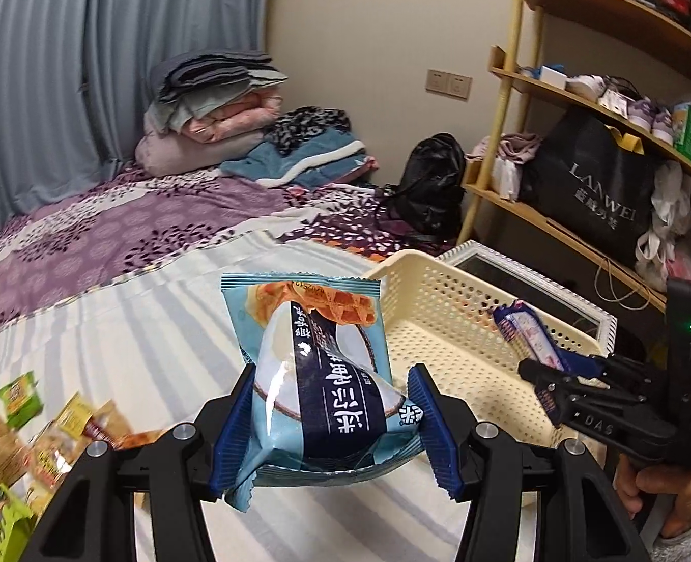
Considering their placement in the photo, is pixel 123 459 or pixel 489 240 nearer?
pixel 123 459

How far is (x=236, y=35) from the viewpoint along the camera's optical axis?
1.235 meters

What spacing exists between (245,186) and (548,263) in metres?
1.073

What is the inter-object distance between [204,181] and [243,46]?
911mm

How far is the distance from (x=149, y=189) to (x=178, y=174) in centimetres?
17.3

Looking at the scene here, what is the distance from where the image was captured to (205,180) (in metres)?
1.120

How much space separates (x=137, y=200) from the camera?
3.050 feet

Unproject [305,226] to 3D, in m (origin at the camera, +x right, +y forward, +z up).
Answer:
(-0.111, 0.867, 0.153)

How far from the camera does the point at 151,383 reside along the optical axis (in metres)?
0.300

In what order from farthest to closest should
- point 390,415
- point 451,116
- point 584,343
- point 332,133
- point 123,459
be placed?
point 332,133 → point 451,116 → point 584,343 → point 390,415 → point 123,459

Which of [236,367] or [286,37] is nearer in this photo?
[236,367]

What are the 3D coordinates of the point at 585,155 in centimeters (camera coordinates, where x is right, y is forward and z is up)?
(51.7, 48.5, 27.4)

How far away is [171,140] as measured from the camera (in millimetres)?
1064

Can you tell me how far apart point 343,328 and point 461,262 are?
57.6 cm

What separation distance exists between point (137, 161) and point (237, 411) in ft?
5.146

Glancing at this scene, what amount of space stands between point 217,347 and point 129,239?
60.4 cm

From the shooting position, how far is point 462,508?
8.42 inches

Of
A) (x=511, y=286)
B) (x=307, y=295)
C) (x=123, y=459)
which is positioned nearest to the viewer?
(x=123, y=459)

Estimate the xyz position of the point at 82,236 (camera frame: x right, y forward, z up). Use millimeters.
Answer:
(-806, 707, 147)

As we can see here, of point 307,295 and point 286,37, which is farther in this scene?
point 286,37

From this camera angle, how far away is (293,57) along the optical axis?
1.302 metres

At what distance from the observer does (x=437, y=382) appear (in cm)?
34.4

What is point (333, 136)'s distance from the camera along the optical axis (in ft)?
3.983
